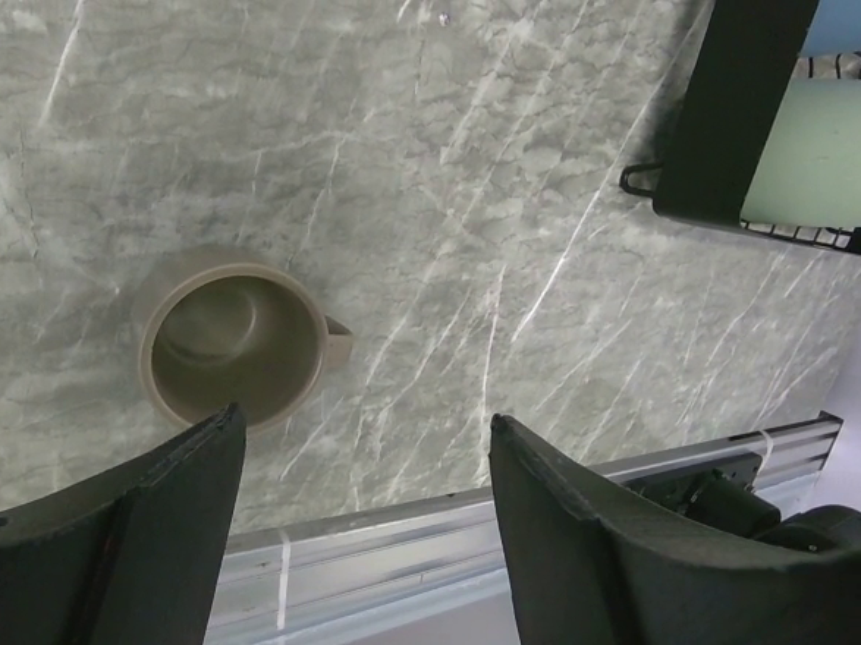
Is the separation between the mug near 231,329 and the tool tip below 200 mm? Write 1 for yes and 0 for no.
1

